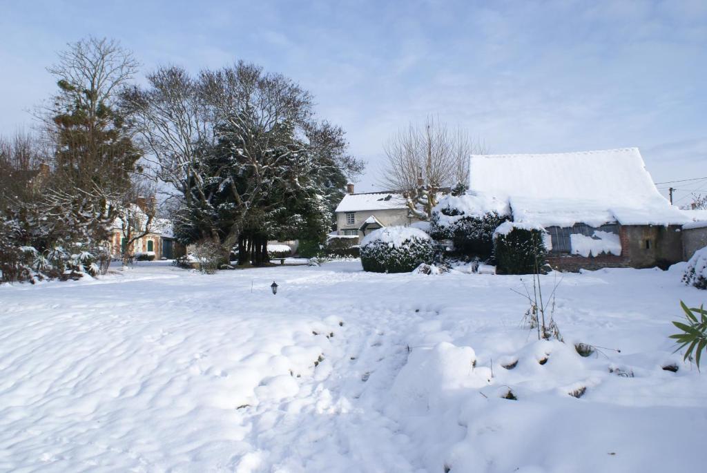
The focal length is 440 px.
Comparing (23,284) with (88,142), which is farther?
(88,142)

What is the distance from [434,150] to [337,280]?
1465 centimetres

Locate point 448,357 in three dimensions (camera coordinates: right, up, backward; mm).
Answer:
(1048, -1333, -4828)

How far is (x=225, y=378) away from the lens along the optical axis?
5.37 metres

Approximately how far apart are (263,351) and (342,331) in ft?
4.73

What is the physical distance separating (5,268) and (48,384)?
1117 cm

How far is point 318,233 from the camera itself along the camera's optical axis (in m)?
25.5

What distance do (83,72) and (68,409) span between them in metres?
20.8

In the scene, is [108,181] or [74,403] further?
[108,181]

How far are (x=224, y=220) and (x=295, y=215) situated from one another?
375 centimetres

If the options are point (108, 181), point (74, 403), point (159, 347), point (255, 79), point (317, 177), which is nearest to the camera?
point (74, 403)

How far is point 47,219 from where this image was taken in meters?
16.1

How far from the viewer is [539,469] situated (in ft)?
9.73

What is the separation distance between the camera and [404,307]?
8.02 metres

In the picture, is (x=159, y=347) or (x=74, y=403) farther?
(x=159, y=347)

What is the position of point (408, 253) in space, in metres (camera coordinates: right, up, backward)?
(1.90, -0.60, -15.12)

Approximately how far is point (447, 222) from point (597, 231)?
5.55 metres

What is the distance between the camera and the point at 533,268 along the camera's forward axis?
13844 millimetres

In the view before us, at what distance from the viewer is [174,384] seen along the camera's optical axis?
529 cm

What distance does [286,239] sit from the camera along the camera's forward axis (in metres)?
25.5

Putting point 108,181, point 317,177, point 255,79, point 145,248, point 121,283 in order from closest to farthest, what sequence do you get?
1. point 121,283
2. point 108,181
3. point 255,79
4. point 317,177
5. point 145,248

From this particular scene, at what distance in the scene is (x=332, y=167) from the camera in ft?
82.3

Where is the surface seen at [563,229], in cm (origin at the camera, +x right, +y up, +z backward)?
(789, 26, -1642)
